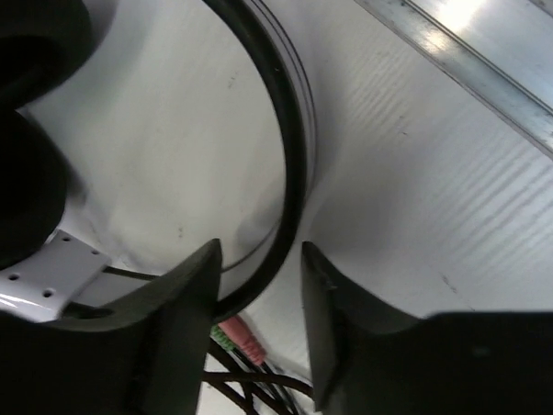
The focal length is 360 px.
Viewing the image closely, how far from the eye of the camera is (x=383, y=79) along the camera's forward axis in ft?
0.40

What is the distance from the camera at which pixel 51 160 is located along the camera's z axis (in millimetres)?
186

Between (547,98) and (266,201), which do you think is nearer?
(547,98)

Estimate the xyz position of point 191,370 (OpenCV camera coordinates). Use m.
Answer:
(-0.022, 0.043, 0.094)

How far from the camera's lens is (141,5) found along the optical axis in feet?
0.49

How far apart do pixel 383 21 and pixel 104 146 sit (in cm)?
13.9

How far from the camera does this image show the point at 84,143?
18.3 centimetres

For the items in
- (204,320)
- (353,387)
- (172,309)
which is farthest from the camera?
(204,320)

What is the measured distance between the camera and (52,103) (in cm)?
18.4

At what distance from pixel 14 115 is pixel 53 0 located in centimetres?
8.9

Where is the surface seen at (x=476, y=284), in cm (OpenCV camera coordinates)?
(7.3, 2.8, 12.9)

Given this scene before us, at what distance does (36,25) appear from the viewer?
0.12m

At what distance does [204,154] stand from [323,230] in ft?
0.20

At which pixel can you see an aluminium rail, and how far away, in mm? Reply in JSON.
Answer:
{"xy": [468, 59], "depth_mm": 113}

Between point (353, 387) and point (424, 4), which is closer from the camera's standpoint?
point (353, 387)

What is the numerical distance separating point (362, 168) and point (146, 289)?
8.5cm

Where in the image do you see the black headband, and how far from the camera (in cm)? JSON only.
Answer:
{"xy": [289, 151], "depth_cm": 10.5}

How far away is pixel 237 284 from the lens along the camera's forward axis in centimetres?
17.0

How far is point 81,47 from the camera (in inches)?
5.79
